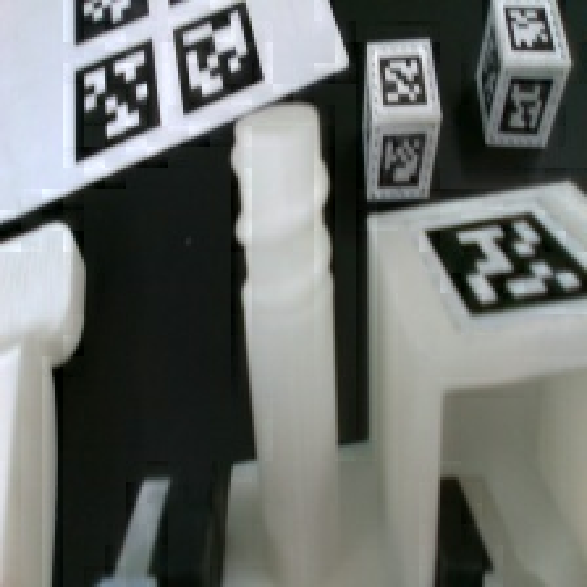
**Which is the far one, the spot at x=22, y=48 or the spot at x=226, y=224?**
spot at x=22, y=48

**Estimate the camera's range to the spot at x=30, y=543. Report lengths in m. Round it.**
0.15

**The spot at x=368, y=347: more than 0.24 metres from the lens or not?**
Nope.

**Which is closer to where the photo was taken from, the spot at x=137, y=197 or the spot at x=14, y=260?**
spot at x=14, y=260

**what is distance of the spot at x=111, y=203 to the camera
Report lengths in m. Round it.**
0.22

